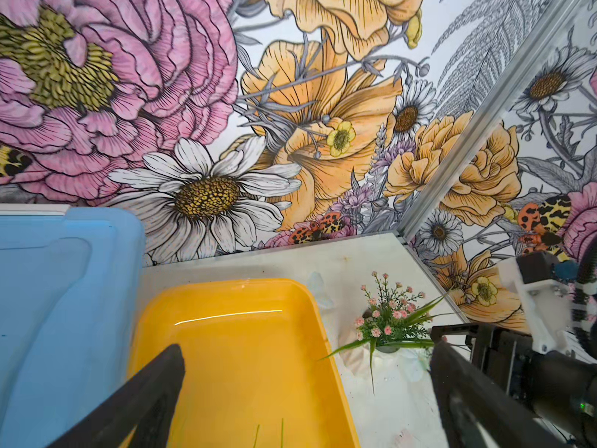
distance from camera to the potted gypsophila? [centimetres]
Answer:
35.6 cm
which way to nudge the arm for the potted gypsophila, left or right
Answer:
right
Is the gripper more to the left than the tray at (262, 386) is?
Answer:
no
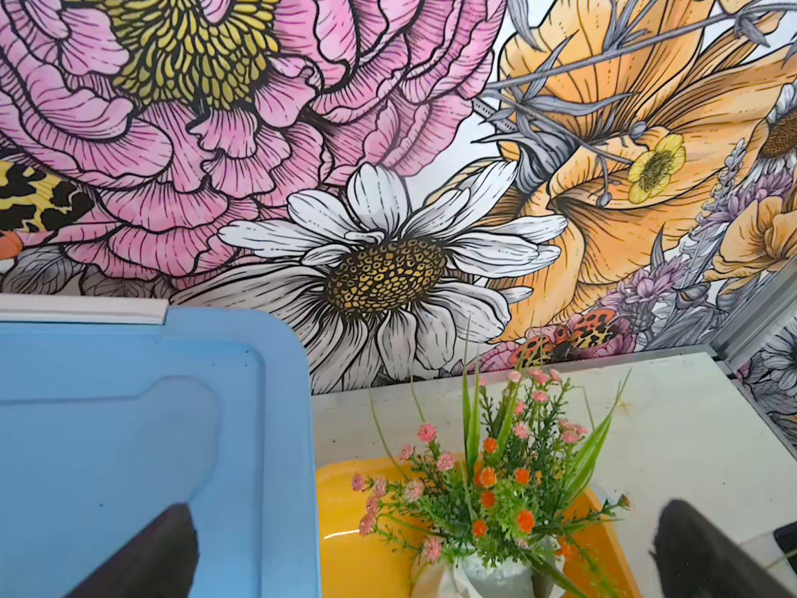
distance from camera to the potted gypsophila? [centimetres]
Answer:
29.1 cm
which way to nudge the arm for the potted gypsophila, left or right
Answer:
right
